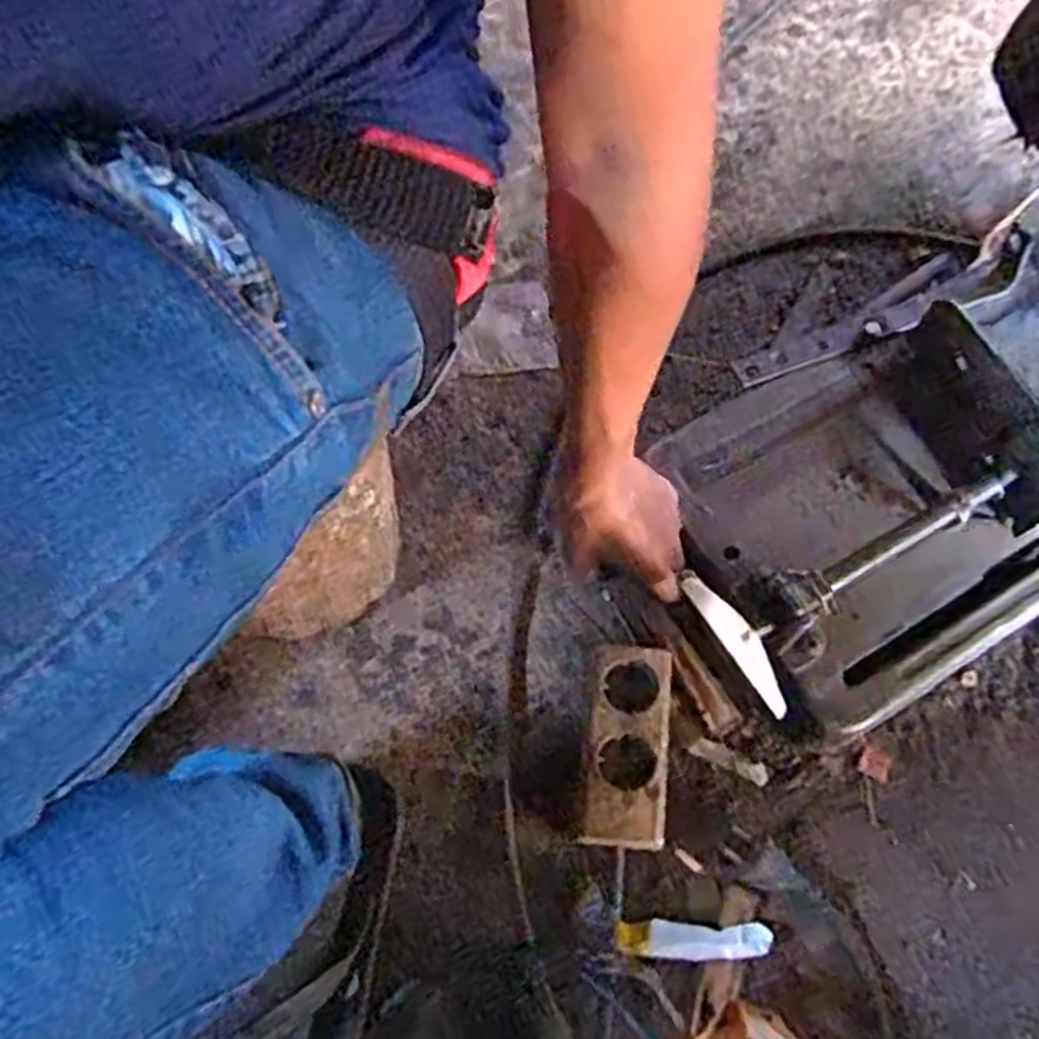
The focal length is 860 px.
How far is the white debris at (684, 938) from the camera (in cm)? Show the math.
Opposite edges: (613, 940), (773, 944)
Real size ≈ 11.0 cm
Apparent size = √((773 − 613)² + (944 − 940)²) = 160 px
Distance = focal length × real size / apparent size = 860 × 11.0 / 160 = 59.1 cm
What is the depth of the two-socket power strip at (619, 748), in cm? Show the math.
Opposite edges: (633, 645), (620, 850)
Real size ≈ 14.7 cm
Apparent size = √((633 − 620)² + (850 − 645)²) = 205 px
Distance = focal length × real size / apparent size = 860 × 14.7 / 205 = 61.7 cm
